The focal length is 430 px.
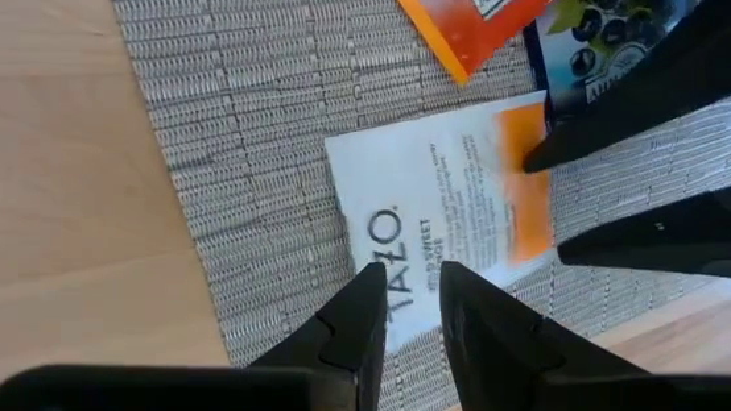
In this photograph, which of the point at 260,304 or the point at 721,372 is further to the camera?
the point at 721,372

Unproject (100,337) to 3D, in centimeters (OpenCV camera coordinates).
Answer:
(-7.2, 3.6, 11.5)

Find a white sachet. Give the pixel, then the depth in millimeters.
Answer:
(442, 227), 146 millimeters

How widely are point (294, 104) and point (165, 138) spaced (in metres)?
0.034

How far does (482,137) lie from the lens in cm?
14.1

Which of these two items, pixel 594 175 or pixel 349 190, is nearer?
pixel 349 190

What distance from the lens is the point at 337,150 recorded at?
0.124 metres

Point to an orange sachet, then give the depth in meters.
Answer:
[482,1], 0.123 meters

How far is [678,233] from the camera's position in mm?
131

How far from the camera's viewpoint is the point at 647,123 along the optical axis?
115 mm

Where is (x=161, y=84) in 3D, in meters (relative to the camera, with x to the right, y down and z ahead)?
(-0.049, -0.029, 0.102)

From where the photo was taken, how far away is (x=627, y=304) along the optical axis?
209mm

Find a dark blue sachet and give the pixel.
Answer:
(595, 36)

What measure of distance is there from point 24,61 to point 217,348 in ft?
0.292

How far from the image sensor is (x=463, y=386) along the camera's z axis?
8.4 cm

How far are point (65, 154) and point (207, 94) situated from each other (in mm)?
36

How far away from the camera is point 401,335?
155mm

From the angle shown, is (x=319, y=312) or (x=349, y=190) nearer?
(x=319, y=312)

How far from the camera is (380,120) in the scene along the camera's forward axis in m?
0.127
